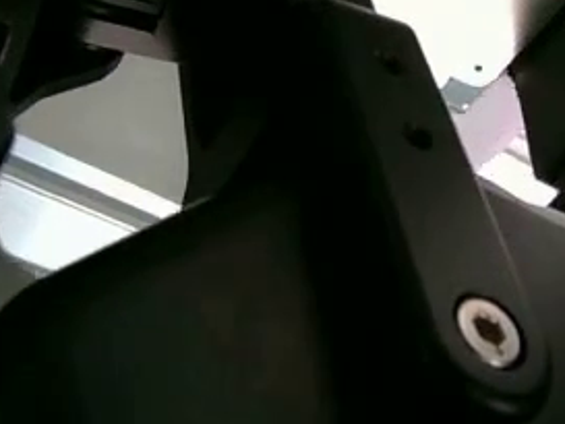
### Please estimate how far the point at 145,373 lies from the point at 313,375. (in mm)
14mm.

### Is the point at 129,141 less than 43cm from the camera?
Yes.

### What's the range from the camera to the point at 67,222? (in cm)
22.8cm.

